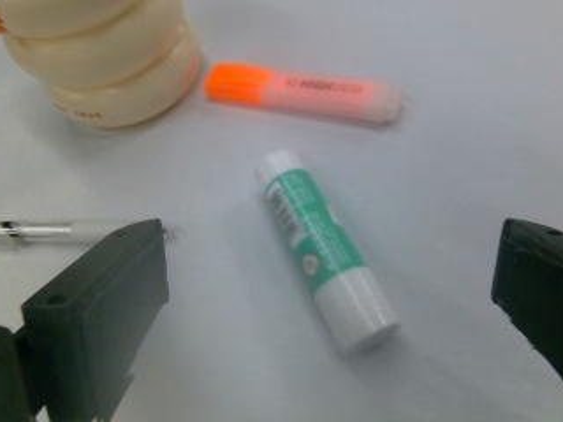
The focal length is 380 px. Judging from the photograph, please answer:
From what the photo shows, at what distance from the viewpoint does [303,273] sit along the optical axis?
0.531 feet

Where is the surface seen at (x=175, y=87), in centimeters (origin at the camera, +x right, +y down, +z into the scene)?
(-6.5, -7.6, 23.7)

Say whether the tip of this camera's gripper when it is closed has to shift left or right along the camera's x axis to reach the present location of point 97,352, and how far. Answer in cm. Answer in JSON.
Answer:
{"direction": "left", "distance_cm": 4.5}

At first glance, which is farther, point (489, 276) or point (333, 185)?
point (333, 185)

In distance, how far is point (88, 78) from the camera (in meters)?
0.208

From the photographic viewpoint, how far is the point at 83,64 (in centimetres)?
20.1

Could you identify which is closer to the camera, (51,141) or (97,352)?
(97,352)

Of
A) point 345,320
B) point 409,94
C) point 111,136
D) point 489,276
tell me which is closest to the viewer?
point 345,320

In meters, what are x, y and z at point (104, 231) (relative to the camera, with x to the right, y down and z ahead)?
(-0.092, 0.011, 0.203)

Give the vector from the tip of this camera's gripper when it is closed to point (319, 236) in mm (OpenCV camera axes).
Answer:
(3, 4, 47)

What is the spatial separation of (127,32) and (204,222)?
107 mm

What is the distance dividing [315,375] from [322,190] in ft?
0.295

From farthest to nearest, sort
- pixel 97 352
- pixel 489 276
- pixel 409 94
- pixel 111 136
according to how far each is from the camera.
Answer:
pixel 111 136 → pixel 409 94 → pixel 489 276 → pixel 97 352

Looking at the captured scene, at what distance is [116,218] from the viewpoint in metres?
0.212

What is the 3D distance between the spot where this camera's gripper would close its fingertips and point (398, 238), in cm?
8.0

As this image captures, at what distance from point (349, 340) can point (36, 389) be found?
0.337ft

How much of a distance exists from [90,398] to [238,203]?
14.3 cm

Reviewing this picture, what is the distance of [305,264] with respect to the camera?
15.9 cm

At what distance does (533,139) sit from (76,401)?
0.729ft

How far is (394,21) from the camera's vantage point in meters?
0.259

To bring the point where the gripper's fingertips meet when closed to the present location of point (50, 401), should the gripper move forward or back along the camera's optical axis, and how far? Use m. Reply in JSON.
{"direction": "back", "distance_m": 0.047}

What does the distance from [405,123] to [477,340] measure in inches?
4.70

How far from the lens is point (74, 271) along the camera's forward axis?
0.238 feet

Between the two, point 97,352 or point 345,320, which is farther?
point 345,320

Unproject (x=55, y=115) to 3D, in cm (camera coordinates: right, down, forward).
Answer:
(-15.5, -6.6, 26.7)

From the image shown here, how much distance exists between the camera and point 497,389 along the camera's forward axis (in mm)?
141

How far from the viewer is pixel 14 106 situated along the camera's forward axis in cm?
27.9
